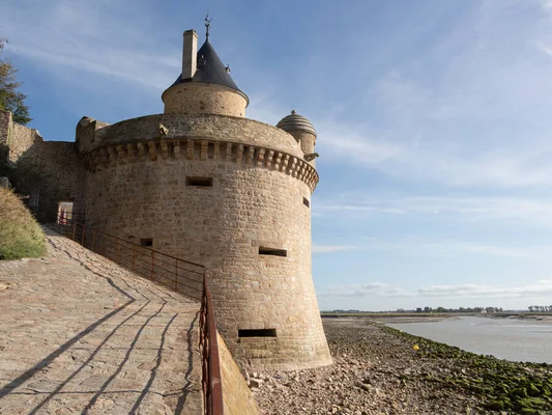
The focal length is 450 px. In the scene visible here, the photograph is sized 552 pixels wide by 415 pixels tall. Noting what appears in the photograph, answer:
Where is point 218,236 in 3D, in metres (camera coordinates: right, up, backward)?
(-1.67, -0.82, -13.00)

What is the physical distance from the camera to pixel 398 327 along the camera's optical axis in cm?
5485

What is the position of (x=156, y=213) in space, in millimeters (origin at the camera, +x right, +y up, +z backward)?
(-3482, -166, -13249)

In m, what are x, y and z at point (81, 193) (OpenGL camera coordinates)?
(-6.90, 0.50, -16.10)

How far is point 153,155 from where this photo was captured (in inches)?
532

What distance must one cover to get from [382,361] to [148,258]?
984 centimetres

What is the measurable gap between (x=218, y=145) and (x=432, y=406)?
8905 millimetres

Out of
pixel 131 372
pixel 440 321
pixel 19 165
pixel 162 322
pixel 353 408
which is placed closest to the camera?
pixel 131 372

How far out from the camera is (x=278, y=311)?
13110 mm

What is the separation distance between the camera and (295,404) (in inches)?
397

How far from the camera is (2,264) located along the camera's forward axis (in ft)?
32.3

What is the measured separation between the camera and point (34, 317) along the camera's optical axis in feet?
22.2

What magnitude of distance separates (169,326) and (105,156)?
8750mm

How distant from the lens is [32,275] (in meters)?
9.44

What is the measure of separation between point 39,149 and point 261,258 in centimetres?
965

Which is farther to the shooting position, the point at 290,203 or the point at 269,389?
the point at 290,203

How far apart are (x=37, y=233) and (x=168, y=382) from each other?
28.9ft

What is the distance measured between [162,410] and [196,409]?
11.7 inches

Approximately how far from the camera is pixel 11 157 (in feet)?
52.3

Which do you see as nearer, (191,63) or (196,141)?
(196,141)

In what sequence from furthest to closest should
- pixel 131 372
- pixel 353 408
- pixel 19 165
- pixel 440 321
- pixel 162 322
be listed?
pixel 440 321, pixel 19 165, pixel 353 408, pixel 162 322, pixel 131 372

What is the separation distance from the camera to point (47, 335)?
5.89 meters

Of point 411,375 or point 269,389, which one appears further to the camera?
point 411,375
